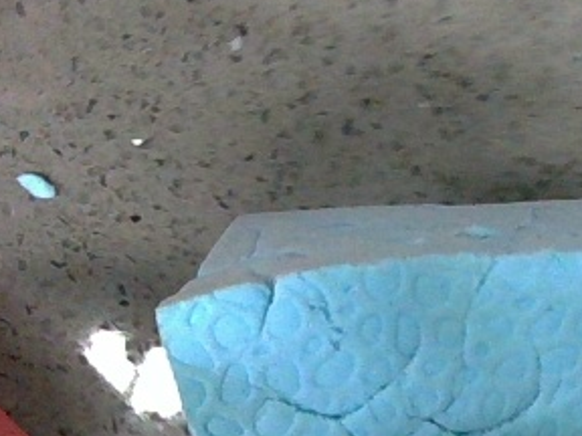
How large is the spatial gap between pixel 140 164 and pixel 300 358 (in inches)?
3.99

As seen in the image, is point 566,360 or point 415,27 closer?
point 566,360

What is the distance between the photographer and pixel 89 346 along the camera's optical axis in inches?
6.64

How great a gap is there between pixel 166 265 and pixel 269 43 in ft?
0.162

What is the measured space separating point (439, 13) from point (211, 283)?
4.25 inches

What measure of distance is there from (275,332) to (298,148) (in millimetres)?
97

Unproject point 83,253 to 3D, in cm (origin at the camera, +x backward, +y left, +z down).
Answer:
(-16.8, 4.2, 0.7)

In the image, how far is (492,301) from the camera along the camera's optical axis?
0.071 meters

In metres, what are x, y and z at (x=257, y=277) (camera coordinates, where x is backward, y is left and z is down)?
(-0.074, 0.003, 0.006)

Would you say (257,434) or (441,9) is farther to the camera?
(441,9)

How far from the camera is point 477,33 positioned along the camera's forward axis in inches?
6.54

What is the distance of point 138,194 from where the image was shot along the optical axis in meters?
0.167

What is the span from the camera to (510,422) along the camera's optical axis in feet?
0.237

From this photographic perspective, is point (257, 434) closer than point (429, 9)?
Yes

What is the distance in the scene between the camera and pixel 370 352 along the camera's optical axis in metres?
0.073

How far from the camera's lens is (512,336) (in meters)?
0.071

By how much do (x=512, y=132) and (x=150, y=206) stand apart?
7.6 cm

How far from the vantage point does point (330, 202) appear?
0.549 ft

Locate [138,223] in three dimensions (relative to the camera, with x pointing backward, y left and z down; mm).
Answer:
(-168, 31, 1)

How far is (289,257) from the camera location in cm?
8.0
